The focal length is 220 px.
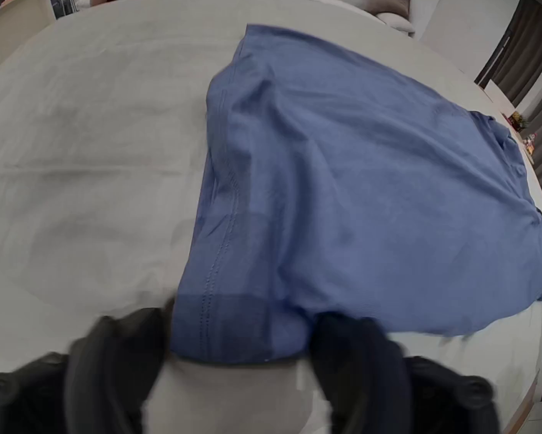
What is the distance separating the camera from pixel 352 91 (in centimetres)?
23.1

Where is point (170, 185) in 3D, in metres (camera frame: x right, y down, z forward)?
(-0.058, -0.019, 0.117)

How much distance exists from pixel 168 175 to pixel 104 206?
0.044 metres

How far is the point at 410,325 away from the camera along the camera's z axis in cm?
14.0

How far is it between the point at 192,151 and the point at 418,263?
0.198 meters

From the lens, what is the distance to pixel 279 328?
11.9 cm

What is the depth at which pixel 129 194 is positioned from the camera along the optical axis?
109mm

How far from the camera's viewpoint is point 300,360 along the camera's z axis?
122 mm

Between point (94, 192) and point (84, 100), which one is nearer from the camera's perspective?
point (94, 192)

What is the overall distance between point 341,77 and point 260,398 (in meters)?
0.331

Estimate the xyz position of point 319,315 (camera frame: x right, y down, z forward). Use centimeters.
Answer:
(3.2, 6.2, 12.8)

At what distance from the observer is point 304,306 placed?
12.8 cm

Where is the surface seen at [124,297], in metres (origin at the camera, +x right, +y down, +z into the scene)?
(-0.073, 0.042, 0.089)

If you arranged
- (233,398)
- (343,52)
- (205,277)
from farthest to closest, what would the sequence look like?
(343,52)
(205,277)
(233,398)

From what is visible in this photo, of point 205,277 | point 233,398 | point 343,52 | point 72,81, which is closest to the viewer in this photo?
point 233,398

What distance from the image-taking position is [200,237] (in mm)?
123

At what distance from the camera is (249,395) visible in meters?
0.087

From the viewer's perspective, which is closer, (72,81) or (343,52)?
(72,81)

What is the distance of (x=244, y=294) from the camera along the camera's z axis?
0.116 metres

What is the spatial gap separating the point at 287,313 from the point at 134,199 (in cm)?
11.5

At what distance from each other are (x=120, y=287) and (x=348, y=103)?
0.873 feet

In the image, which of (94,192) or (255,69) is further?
(255,69)

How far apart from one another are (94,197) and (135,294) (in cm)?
6.6
